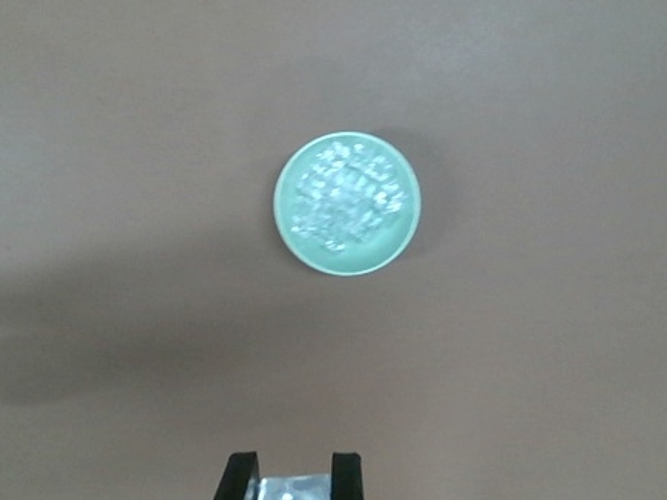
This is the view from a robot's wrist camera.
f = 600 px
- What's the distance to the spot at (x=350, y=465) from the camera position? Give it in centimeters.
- Around 14.8 cm.
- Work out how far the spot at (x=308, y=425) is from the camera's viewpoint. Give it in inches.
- The camera is 25.9 in from the spot at (x=308, y=425).
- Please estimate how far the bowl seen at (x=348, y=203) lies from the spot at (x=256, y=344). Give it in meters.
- approx 0.189 m
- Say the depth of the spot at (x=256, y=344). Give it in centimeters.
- It's 64.1 cm away.
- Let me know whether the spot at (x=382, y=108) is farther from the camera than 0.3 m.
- Yes
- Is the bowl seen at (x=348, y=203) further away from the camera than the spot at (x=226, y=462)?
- No
